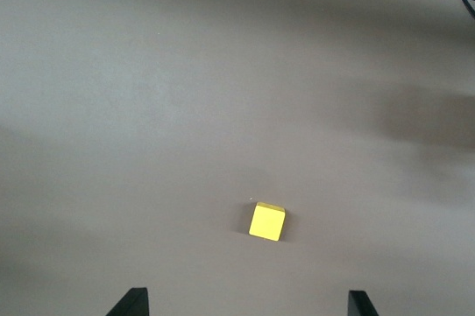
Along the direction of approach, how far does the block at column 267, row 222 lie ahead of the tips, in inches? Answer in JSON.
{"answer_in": 15}
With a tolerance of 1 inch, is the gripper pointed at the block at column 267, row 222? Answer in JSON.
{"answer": false}
